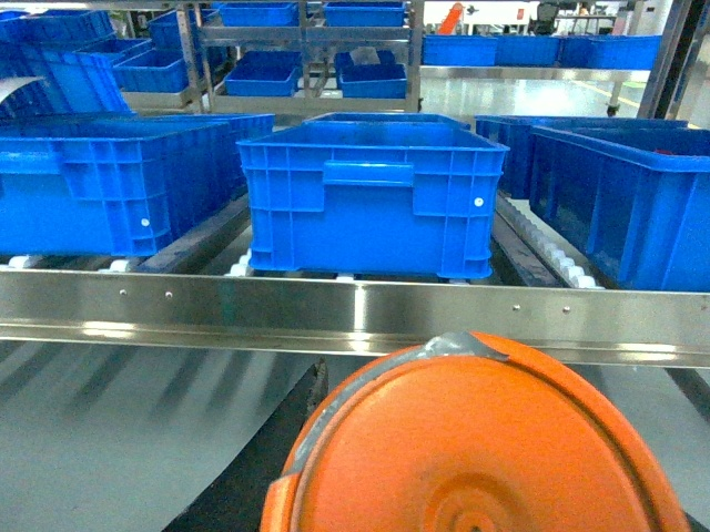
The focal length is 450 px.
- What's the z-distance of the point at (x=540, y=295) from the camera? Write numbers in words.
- Fifty-one centimetres.
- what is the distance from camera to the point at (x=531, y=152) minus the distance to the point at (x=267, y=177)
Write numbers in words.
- Thirty-eight centimetres.
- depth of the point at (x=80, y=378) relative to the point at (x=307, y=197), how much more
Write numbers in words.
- Thirty-eight centimetres.
